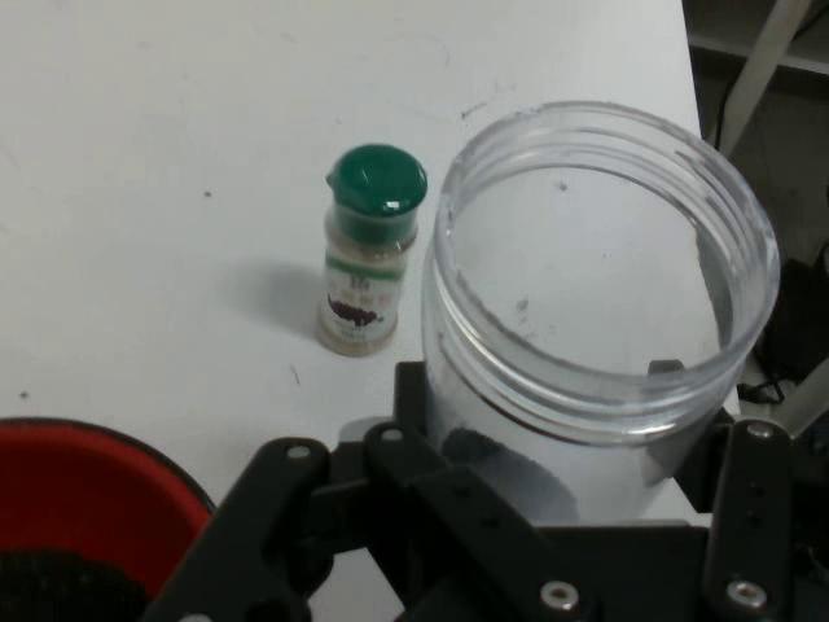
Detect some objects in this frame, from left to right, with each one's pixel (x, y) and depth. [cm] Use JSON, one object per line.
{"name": "red bowl", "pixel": [95, 493], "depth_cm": 27.6}
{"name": "green-capped spice bottle", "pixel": [371, 224], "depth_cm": 29.4}

